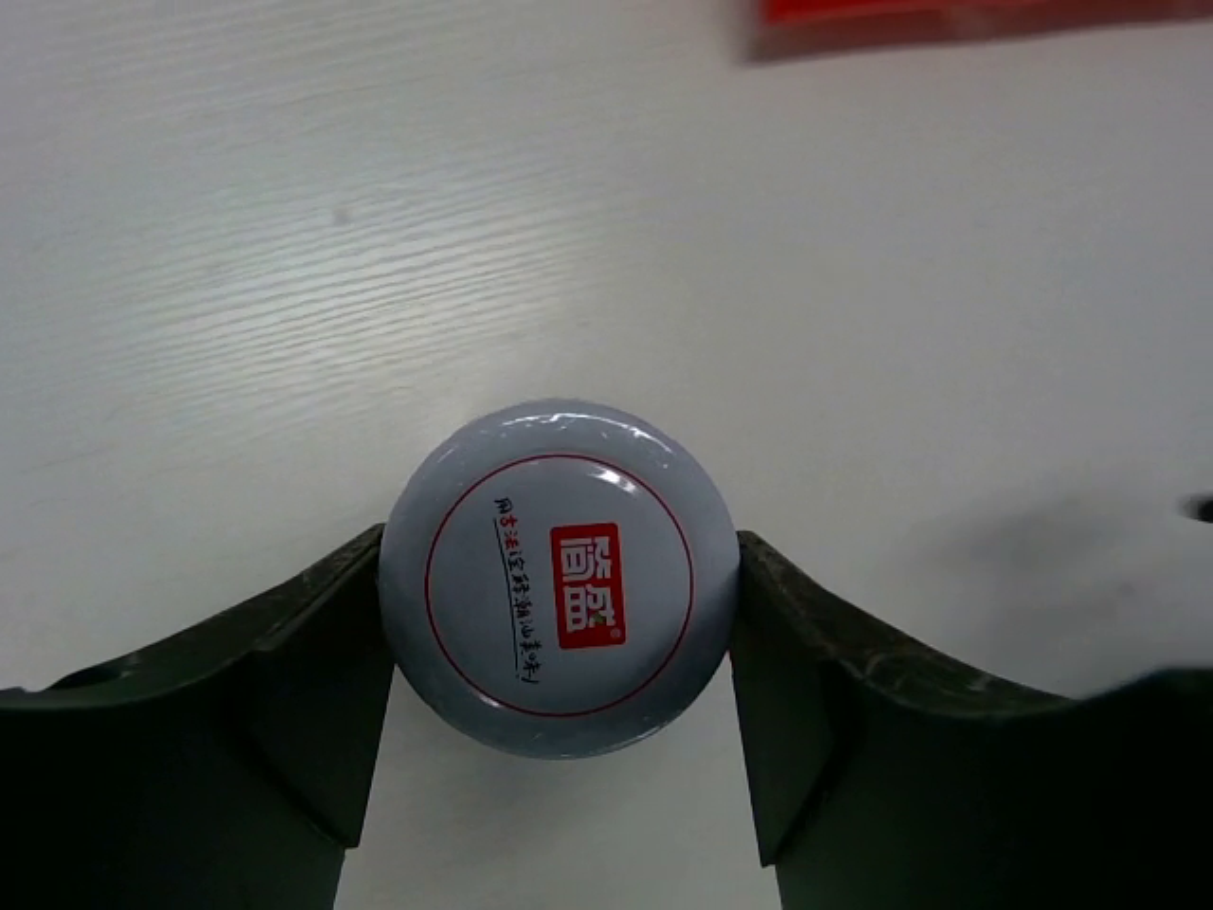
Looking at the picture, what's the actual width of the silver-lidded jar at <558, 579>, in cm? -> Approximately 5.9 centimetres.
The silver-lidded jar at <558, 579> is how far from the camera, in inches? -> Approximately 4.8 inches.
